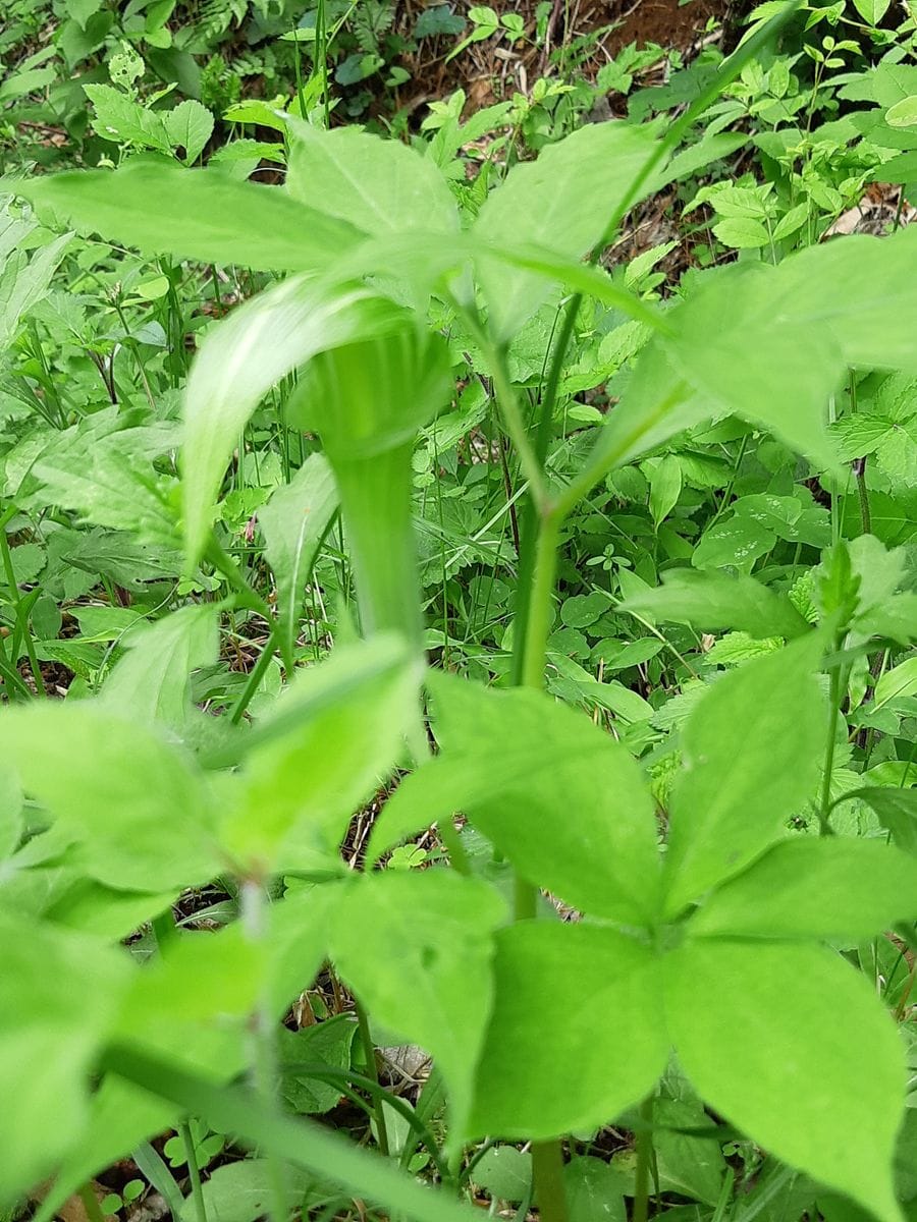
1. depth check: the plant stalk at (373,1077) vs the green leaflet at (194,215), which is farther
the plant stalk
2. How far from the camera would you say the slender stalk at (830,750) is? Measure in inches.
18.5 in
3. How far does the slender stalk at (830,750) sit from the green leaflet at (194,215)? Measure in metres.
0.257 m
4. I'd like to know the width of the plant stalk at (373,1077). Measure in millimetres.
4 mm
